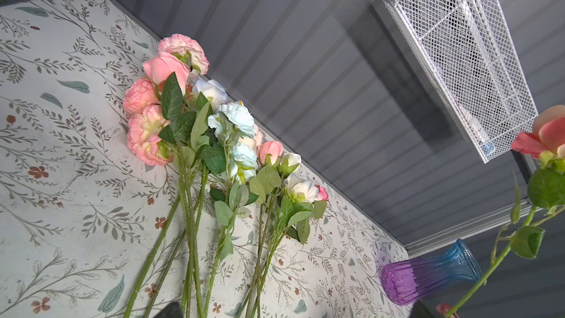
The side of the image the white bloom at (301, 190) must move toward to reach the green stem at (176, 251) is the left.
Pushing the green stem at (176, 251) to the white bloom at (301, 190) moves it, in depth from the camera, farther
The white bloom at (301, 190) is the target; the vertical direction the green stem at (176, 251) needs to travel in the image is up.
